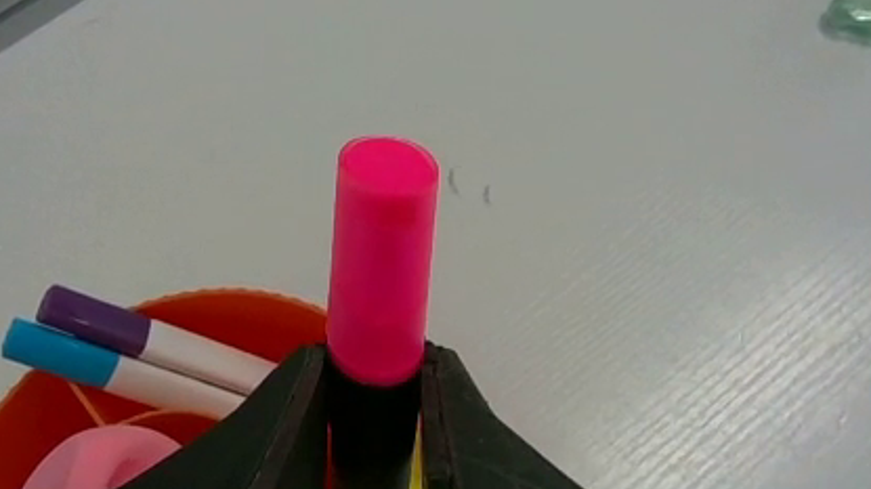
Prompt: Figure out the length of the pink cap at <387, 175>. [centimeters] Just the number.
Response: 3.7

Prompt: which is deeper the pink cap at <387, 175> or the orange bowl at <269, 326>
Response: orange bowl

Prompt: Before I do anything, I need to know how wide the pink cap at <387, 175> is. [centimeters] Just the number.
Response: 1.4

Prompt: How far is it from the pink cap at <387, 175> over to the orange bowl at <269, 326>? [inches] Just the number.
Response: 5.7

